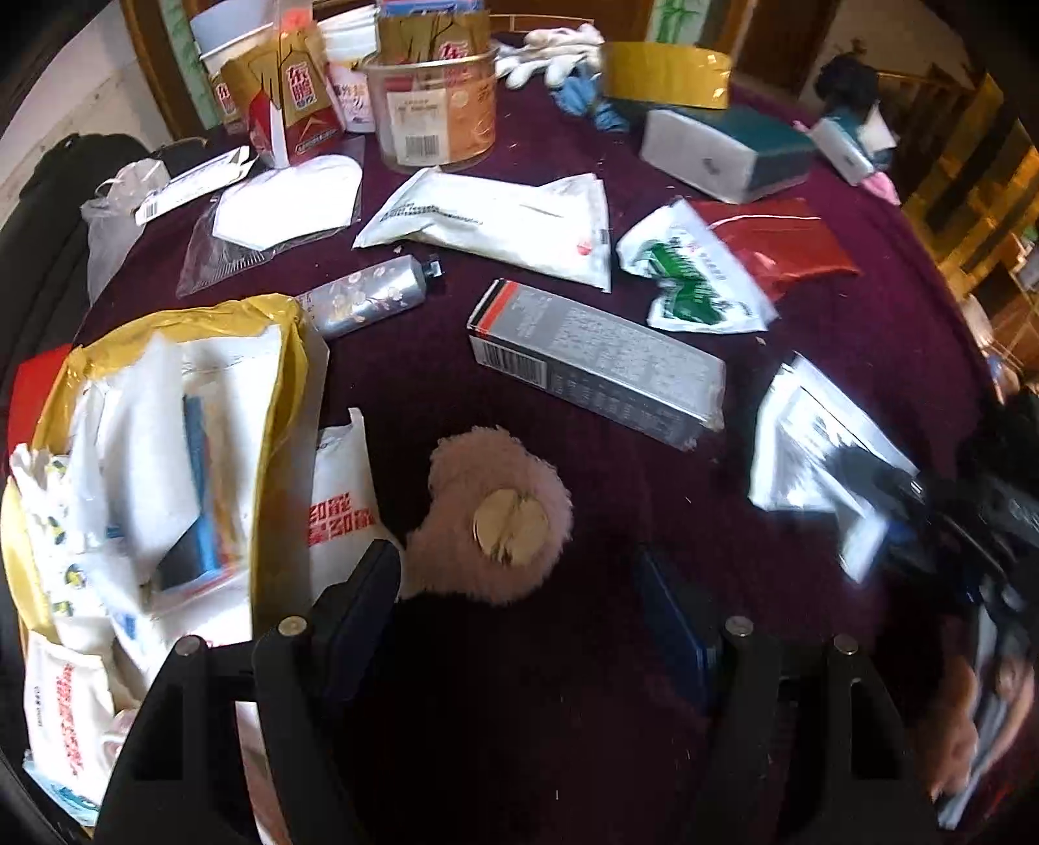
width (the gray carton): 3.7cm
true distance the gray carton at (596, 365) to the pink fluffy puff at (495, 513): 5.8cm
measured distance the dark purple table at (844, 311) to the yellow box at (285, 365): 31.6cm
